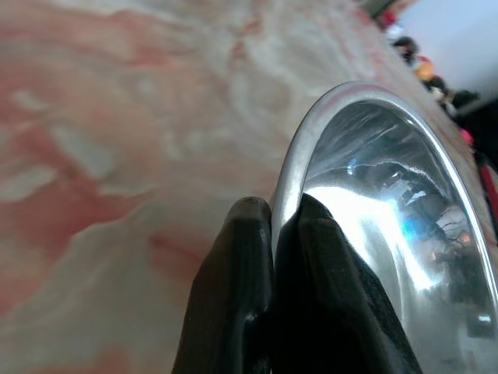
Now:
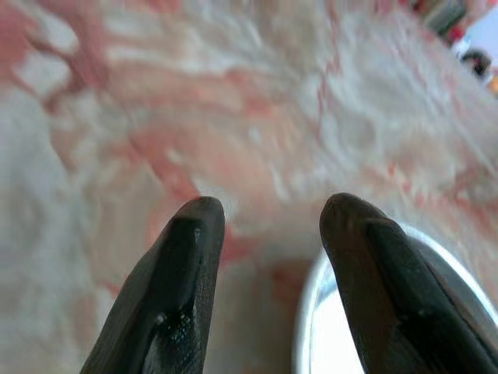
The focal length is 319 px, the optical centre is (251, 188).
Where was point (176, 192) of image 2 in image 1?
[24, 142]
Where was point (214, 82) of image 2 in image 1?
[97, 23]
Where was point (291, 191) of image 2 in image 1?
[184, 150]
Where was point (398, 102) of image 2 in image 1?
[320, 72]
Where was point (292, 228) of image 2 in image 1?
[181, 190]
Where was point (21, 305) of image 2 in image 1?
out of view
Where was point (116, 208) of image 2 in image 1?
out of view
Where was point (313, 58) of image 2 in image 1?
[229, 15]
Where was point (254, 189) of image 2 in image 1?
[136, 146]
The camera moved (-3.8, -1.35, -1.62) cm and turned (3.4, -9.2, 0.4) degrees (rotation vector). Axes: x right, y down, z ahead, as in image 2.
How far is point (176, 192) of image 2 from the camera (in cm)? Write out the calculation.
In image 1: (24, 142)
Lens distortion: small
Corrected for the turn = (24, 142) rotated by (-3.4, 9.2, -0.4) degrees = (95, 166)
Parallax in x = 95 − 176 = -81 px
Pixels from centre = 95 − 251 = -156 px
Depth = (focal length × move right − pixels from centre × move ahead) ÷ parallax = (319 × (-3.8) − (-156) × (-1.62)) ÷ (-81) = (-1212.2 − 252.72) ÷ (-81) = -1464.92 ÷ (-81) = 18.1 cm
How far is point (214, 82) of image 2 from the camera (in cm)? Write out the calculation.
In image 1: (97, 23)
Lens distortion: small
Corrected for the turn = (97, 23) rotated by (-3.4, 9.2, -0.4) degrees = (158, 56)
Parallax in x = 158 − 214 = -56 px
Pixels from centre = 158 − 251 = -93 px
Depth = (focal length × move right − pixels from centre × move ahead) ÷ parallax = (319 × (-3.8) − (-93) × (-1.62)) ÷ (-56) = (-1212.2 − 150.66) ÷ (-56) = -1362.86 ÷ (-56) = 24.3 cm
